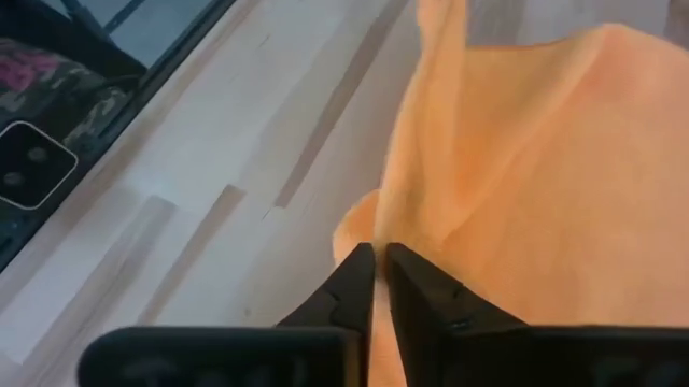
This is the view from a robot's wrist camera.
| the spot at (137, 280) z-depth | 199mm |
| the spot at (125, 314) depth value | 190mm |
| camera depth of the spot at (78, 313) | 193mm |
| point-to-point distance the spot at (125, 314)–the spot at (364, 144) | 169mm |
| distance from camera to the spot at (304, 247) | 197mm |
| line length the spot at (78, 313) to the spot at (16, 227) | 78mm |
